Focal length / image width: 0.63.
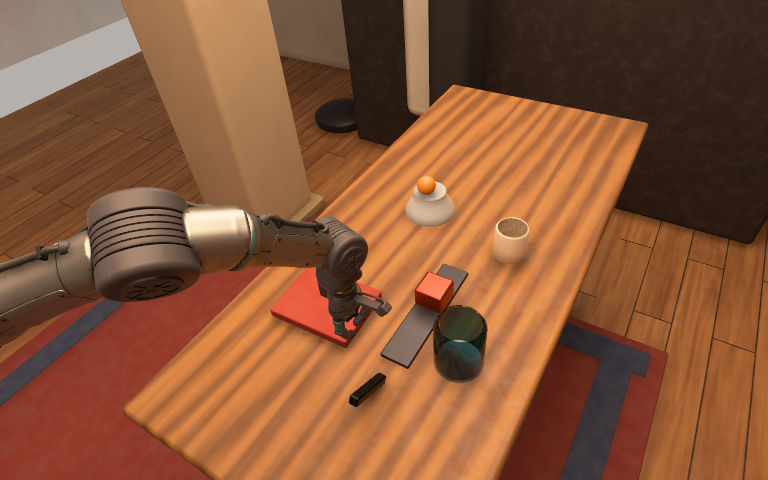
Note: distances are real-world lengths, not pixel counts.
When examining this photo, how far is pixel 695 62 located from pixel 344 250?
173.3 centimetres

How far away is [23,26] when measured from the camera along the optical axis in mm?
4044

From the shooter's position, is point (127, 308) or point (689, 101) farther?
point (127, 308)

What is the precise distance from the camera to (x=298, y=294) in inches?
39.59

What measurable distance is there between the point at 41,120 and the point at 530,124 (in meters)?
3.328

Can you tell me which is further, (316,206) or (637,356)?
(316,206)

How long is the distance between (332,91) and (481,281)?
2.581m

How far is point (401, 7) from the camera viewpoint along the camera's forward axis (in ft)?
7.156

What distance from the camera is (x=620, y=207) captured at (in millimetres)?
2226

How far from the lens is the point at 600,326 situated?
179.9 centimetres

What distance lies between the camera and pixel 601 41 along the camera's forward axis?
1.838 meters

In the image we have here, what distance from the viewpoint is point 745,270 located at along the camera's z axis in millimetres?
1939

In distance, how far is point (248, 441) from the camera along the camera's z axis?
81.0 centimetres

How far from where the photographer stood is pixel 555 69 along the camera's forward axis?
6.539 feet

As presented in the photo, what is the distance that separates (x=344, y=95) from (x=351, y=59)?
0.749 m

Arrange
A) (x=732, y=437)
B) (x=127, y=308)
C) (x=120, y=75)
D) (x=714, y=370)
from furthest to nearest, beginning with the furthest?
1. (x=120, y=75)
2. (x=127, y=308)
3. (x=714, y=370)
4. (x=732, y=437)

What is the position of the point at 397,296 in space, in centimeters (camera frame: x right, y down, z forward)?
(2.8, 11.6, 101.1)

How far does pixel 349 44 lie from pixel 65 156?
1.857 metres

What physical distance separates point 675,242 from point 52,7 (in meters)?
4.956

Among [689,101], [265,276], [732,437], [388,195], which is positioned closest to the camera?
[265,276]

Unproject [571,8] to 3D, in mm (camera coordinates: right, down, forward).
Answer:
(692, -854, 1822)

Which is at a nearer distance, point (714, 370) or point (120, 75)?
point (714, 370)

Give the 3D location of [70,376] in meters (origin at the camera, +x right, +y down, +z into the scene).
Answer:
(-1.133, 0.494, 1.786)
